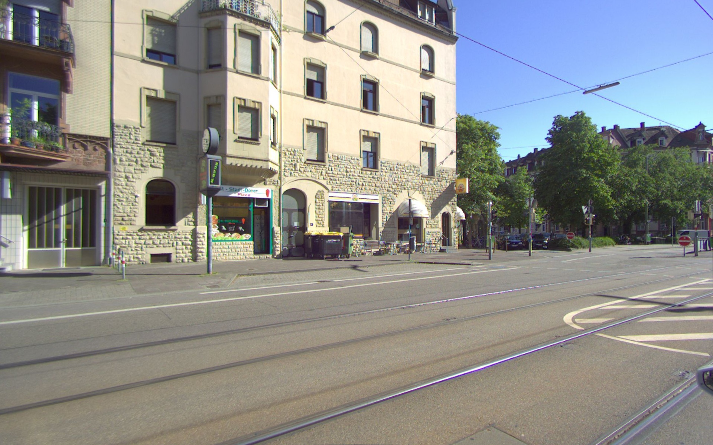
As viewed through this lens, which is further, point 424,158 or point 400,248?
point 424,158

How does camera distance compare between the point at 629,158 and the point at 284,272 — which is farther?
the point at 629,158

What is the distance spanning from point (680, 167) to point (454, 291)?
5648 cm

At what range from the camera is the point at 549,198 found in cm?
3819

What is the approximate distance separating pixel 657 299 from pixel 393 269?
9353 millimetres

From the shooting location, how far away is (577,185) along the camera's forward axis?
36.1 metres

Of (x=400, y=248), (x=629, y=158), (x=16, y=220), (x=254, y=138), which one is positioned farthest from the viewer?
(x=629, y=158)

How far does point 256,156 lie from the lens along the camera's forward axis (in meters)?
17.4

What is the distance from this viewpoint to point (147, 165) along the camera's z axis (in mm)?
15796

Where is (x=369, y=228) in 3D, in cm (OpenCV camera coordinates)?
(64, 21, 2360)

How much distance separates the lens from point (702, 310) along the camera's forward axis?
651 centimetres

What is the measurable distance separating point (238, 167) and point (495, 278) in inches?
484

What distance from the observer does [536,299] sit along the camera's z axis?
7.75 metres

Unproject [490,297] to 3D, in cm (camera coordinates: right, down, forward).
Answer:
(286, 152, 797)

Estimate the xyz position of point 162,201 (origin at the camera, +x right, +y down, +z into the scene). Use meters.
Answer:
(-11.63, -1.33, 21.67)

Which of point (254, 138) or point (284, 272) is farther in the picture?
point (254, 138)

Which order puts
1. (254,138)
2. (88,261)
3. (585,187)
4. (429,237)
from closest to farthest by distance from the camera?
(88,261)
(254,138)
(429,237)
(585,187)

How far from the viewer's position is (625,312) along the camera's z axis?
646 cm

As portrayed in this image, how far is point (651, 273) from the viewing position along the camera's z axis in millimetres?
12227

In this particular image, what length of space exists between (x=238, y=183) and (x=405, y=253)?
10093 mm

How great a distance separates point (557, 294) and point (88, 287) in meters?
12.2

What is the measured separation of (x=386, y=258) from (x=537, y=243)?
21738 millimetres

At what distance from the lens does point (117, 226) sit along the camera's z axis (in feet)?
49.6
